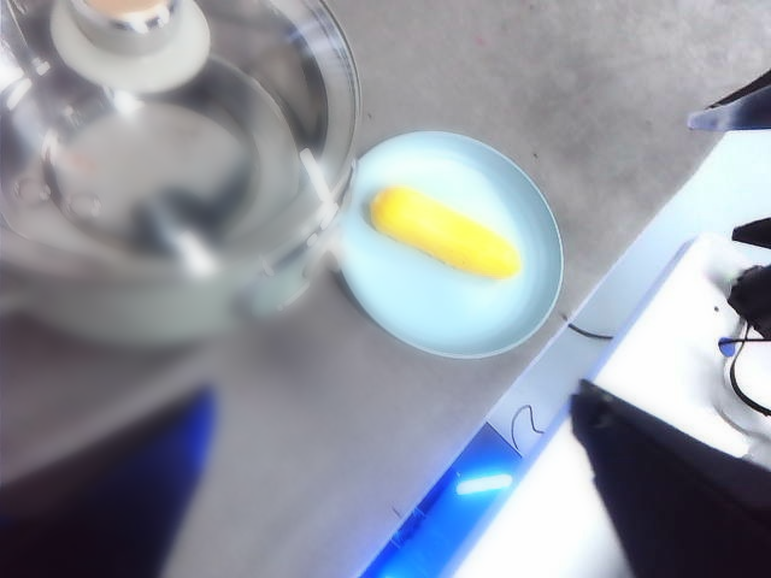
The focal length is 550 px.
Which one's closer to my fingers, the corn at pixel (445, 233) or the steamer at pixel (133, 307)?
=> the steamer
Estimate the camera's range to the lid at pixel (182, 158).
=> 38 cm
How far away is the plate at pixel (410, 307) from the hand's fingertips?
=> 30 cm
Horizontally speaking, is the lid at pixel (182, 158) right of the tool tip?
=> no
